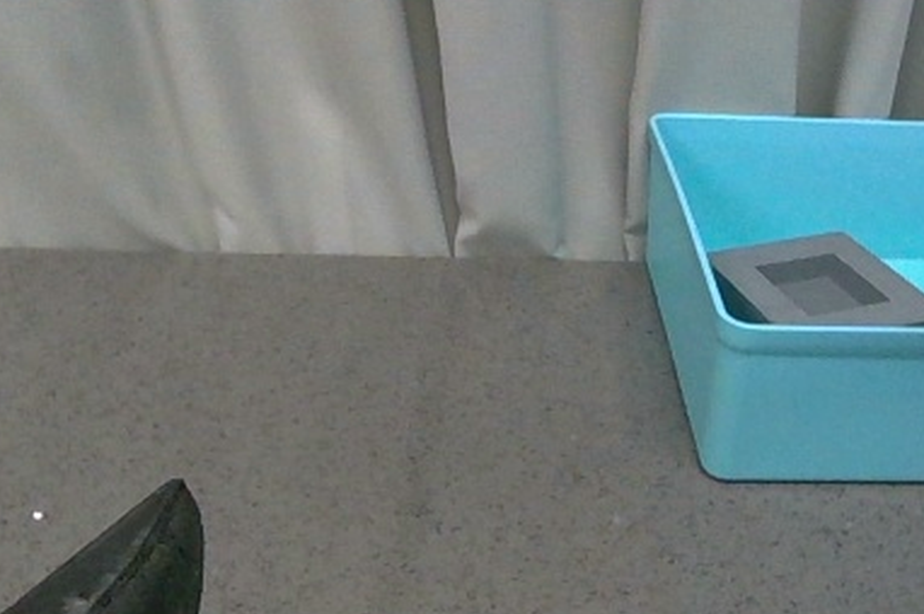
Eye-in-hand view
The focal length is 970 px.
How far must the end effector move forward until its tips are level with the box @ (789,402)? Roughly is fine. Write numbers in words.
twenty-nine centimetres
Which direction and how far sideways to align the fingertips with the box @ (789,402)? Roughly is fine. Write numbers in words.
twelve centimetres right
